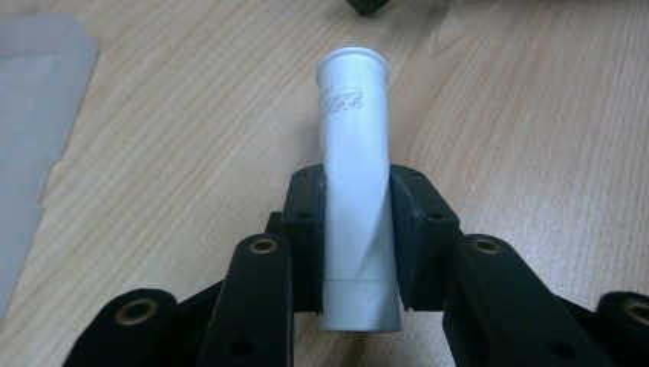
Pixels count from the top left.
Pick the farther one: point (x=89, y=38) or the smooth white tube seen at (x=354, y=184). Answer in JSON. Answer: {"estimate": "point (x=89, y=38)"}
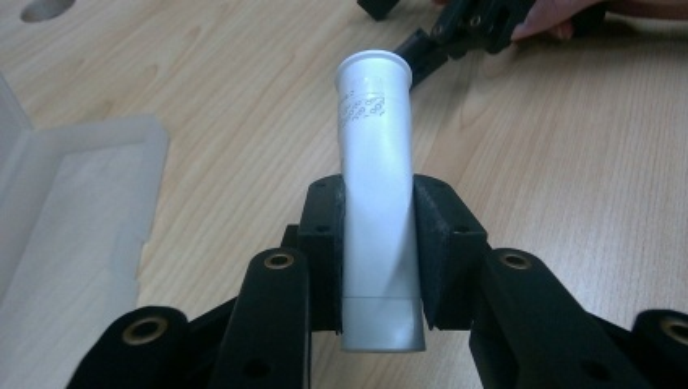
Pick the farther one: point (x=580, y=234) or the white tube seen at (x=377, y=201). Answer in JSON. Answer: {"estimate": "point (x=580, y=234)"}
